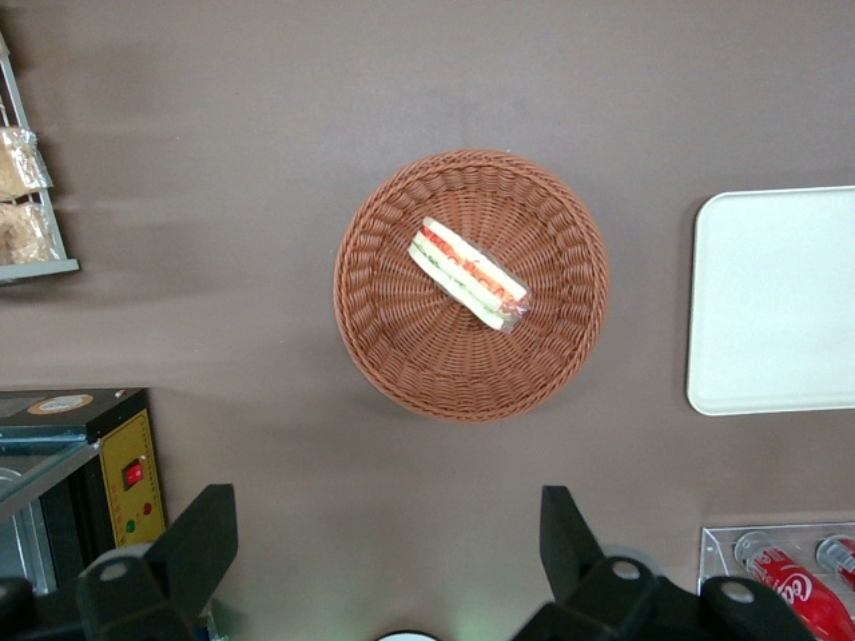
For a two-finger grasp, how wide is the basket? Answer: 29.1 cm, roughly.
Give the depth of the tray at (772,301) relative to the camera. Answer: The depth is 60.7 cm.
What's the length of the vector from the tray at (772,301) to the basket at (420,346)? Answer: approx 41.9 cm
